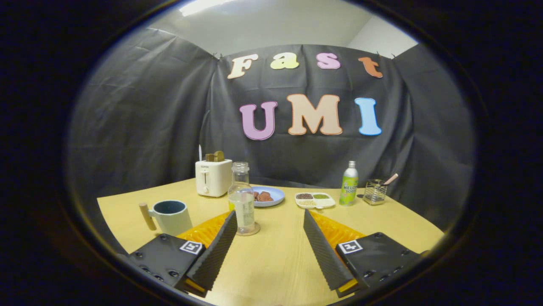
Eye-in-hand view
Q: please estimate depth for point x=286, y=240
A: ~28.2 cm
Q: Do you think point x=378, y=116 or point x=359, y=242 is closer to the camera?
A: point x=359, y=242
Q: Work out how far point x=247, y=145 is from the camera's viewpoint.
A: ~99.0 cm
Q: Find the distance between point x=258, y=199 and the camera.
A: ~51.7 cm
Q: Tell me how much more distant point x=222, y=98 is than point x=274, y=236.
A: ~76.9 cm
